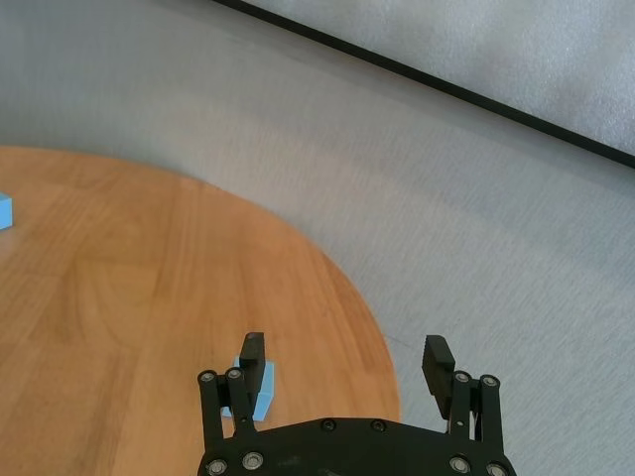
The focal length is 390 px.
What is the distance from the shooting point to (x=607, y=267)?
1.595 ft

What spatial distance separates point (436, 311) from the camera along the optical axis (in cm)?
57.4

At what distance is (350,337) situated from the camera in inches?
15.63

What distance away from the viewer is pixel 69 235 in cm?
38.8

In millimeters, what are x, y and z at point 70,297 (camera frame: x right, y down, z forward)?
(-205, 47, 322)

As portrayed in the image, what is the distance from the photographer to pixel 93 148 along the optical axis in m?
0.627

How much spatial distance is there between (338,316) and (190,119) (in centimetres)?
35.9

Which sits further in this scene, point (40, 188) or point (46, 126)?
point (46, 126)

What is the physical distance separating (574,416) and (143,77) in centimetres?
80.6

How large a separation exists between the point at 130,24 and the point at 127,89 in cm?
8.8

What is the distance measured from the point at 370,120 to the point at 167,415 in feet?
1.299

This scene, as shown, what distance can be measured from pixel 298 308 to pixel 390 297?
0.219m

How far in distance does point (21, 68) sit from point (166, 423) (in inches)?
24.98

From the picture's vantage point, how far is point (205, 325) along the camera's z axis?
347 millimetres

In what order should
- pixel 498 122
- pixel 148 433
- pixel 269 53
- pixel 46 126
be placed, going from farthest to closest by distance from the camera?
1. pixel 46 126
2. pixel 269 53
3. pixel 498 122
4. pixel 148 433

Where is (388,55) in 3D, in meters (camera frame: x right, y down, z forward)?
(0.081, -0.212, 0.446)

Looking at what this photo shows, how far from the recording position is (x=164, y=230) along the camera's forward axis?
450mm

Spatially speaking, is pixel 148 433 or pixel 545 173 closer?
pixel 148 433

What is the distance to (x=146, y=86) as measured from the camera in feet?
1.845

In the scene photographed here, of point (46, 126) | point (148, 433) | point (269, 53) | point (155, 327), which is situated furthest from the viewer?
point (46, 126)

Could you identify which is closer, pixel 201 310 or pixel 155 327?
pixel 155 327

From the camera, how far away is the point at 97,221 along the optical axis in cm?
42.3

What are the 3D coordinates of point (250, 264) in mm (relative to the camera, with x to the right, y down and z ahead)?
(-77, 28, 451)
